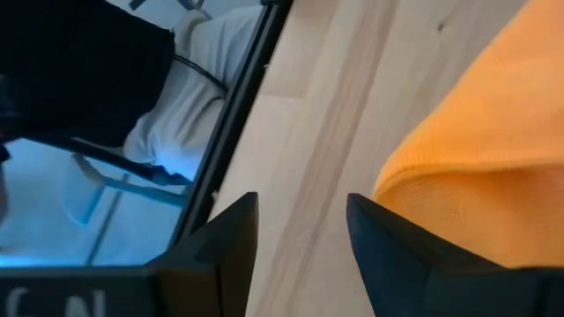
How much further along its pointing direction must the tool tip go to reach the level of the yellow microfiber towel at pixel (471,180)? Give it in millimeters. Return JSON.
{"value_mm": 16}

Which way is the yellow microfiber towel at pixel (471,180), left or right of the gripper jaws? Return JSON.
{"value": "right"}

